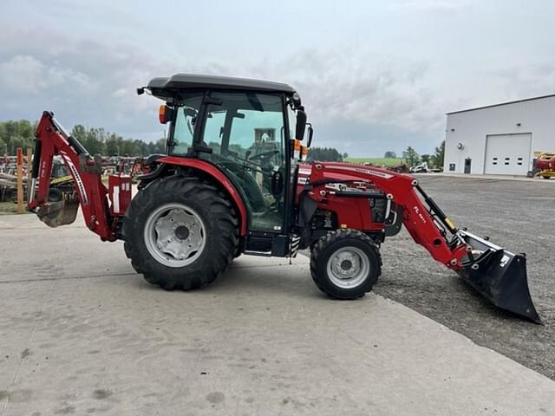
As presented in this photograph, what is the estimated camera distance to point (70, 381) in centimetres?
301

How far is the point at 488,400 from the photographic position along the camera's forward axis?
9.68 ft

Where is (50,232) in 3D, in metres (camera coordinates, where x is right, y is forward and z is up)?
(-4.45, 8.84, -0.48)

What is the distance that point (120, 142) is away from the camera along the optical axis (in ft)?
238

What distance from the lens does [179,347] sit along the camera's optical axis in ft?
11.8

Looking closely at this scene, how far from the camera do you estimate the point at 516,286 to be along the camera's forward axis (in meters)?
4.50

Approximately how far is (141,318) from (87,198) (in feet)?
7.23

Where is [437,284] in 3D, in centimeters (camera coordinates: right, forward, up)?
(204, 574, -98)

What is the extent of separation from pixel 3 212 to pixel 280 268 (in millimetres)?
9034

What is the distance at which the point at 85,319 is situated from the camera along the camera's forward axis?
13.6 ft

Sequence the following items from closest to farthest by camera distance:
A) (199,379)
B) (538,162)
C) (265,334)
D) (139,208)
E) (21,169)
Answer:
(199,379) → (265,334) → (139,208) → (21,169) → (538,162)

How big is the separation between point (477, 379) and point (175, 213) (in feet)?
11.4

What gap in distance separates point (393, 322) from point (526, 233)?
7.18m

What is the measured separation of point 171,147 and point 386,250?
437 centimetres

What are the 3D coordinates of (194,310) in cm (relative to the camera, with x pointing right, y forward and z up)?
(-82, 447, -102)

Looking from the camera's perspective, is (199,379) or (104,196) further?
(104,196)

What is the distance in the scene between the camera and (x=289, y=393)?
9.73ft

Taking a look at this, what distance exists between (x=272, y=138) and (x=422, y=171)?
173 ft

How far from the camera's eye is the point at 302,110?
5.27m

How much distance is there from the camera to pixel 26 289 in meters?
5.02

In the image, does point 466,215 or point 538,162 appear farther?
point 538,162

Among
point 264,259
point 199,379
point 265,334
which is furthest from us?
point 264,259

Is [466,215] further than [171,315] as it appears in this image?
Yes
